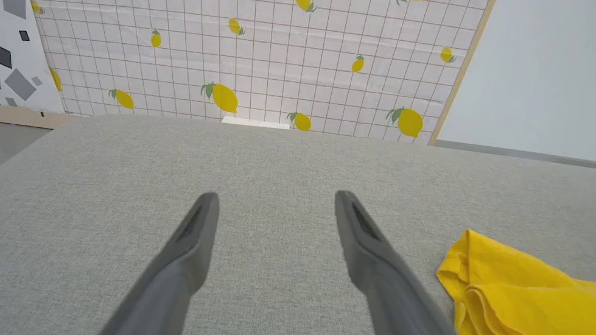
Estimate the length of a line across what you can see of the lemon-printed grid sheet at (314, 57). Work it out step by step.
Real size ≈ 123.3 cm
Edges: (48, 57), (465, 57)
Size in pixels = 465 − 48 = 417 px
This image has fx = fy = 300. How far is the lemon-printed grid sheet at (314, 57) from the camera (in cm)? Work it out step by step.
Distance from the camera = focal length × real size / size in pixels = 300 × 123.3 / 417 = 88.7 cm
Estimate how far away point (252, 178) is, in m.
0.324
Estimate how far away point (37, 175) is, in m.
0.316
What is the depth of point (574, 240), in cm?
28.3
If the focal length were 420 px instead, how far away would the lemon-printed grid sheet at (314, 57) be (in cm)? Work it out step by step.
Distance from the camera = focal length × real size / size in pixels = 420 × 123.3 / 417 = 124.2 cm
